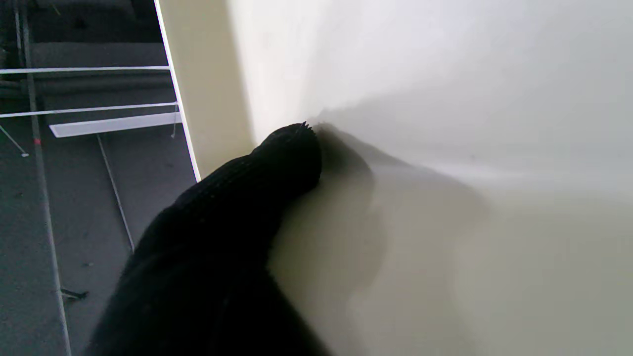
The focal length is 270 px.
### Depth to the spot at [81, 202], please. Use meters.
Roughly 2.160 meters from the viewpoint.

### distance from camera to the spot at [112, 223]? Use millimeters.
It's 2218 millimeters away.

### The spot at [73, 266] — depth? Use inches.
It's about 78.8 inches away.

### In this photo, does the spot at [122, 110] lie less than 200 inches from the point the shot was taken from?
Yes

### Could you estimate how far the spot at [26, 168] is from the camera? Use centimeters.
That's 205.7 centimeters.

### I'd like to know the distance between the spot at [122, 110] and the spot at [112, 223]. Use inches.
About 38.6 inches.

